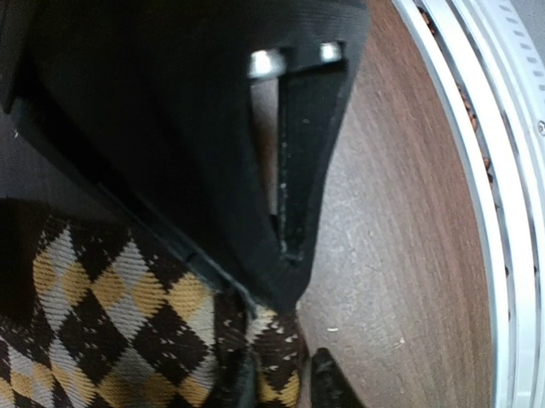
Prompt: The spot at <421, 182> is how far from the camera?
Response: 11.2 cm

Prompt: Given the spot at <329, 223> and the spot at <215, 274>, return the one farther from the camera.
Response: the spot at <329, 223>

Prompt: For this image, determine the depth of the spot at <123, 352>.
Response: 8.4 cm

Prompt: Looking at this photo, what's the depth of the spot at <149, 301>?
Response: 8.7 cm

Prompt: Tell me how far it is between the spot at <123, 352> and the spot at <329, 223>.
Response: 9.0 cm

